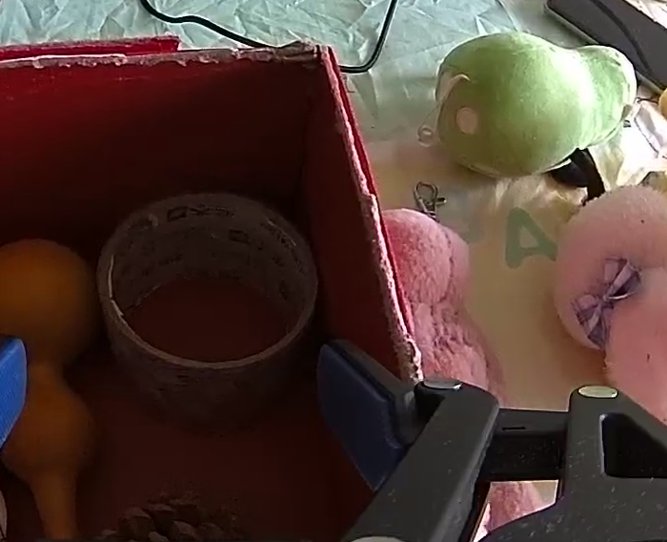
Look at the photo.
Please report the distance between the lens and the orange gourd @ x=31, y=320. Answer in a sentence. I'd say 24.9 centimeters.
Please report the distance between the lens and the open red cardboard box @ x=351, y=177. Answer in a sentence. I'd say 20.2 centimeters.
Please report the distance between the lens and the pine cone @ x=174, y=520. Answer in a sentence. I'd say 22.3 centimeters.
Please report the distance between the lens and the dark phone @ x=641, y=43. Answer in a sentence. I'd say 45.4 centimeters.
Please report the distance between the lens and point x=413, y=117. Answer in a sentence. I'd say 39.5 centimeters.
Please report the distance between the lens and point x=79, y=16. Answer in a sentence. I'd say 41.3 centimeters.
